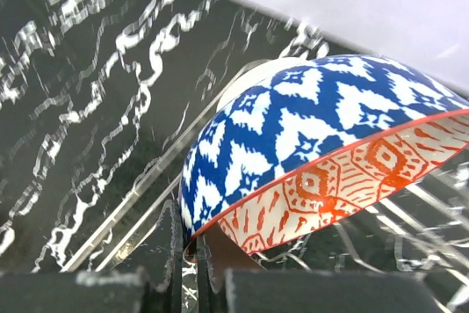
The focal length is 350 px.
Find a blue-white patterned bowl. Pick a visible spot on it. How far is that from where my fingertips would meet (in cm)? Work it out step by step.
Where the fingertips would meet: pixel (190, 210), depth: about 14.9 cm
Blue-white patterned bowl: pixel (335, 133), depth: about 8.4 cm
Ahead = object depth - fingertip depth = 8.4 - 14.9 = -6.5 cm
Right of the fingertips: about 3.6 cm
Down from the fingertips: about -2.7 cm
Total distance = sqrt(ahead^2 + right^2 + down^2) = sqrt((-6.5)^2 + 3.6^2 + (-2.7)^2) = 7.9 cm
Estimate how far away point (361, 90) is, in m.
0.09
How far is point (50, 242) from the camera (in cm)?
33.3
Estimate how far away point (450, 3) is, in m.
0.25
